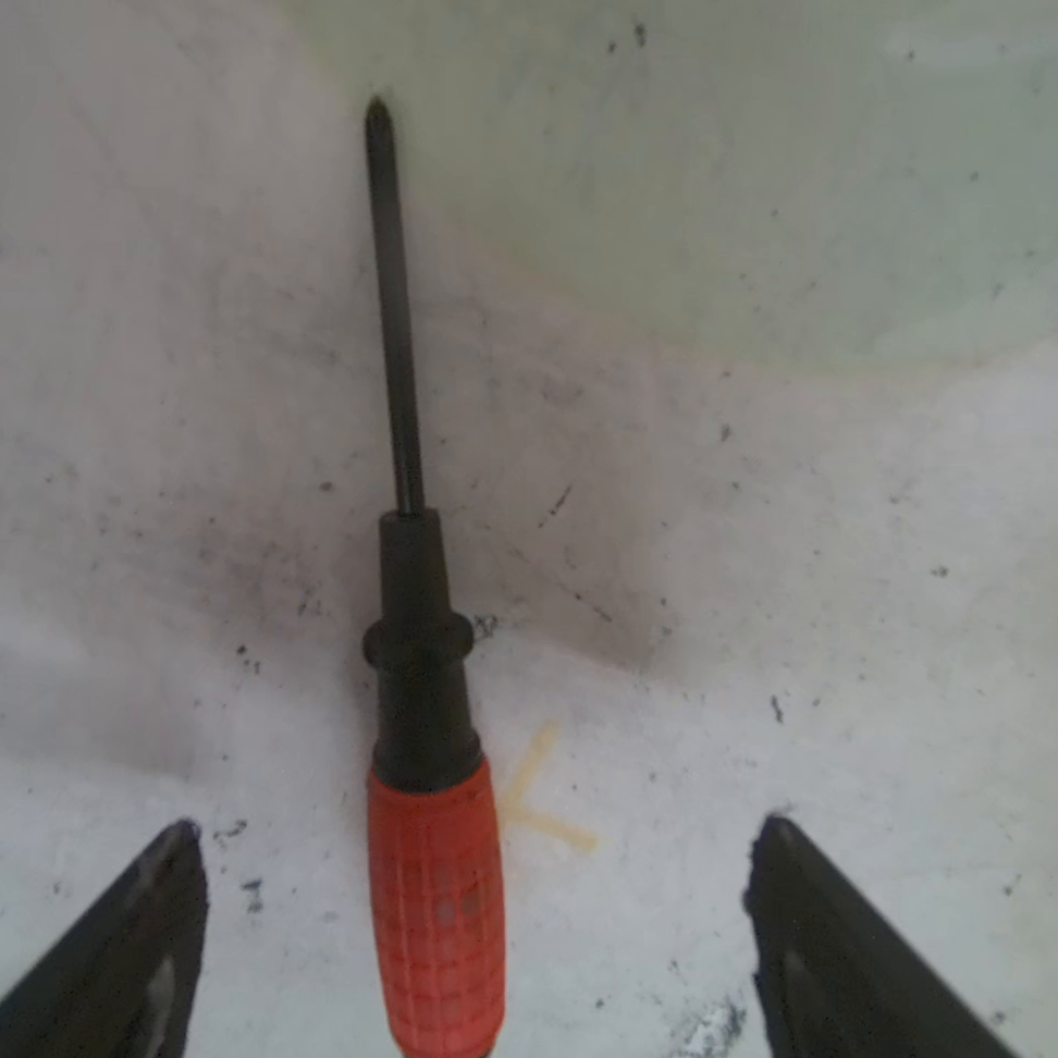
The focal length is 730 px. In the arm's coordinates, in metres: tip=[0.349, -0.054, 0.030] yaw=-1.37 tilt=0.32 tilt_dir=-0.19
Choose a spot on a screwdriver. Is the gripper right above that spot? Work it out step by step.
Screwdriver: at (435, 907)
Going straight down, the gripper lands at: (476, 855)
Gap right in the image ≈ -0.006 m
Gap up in the image ≈ -0.006 m
Image right, in the arm's axes = (cos(yaw), sin(yaw)) = (cos(-1.37), sin(-1.37)) = (0.199, -0.980)
Image up, in the arm's axes = (-sin(yaw), cos(yaw)) = (0.980, 0.199)
Move = gap right * image right + gap up * image up = -0.006 * (0.199, -0.980) + (-0.006) * (0.980, 0.199) = (-0.007, 0.005) m
Target = tip + move = (0.349, -0.054) + (-0.007, 0.005) = (0.342, -0.049) m
Length of the move = sqrt((-0.007)^2 + 0.005^2) = 0.009 m
Lined up (within 0.02 m)? 0.009 < 0.02, so yes
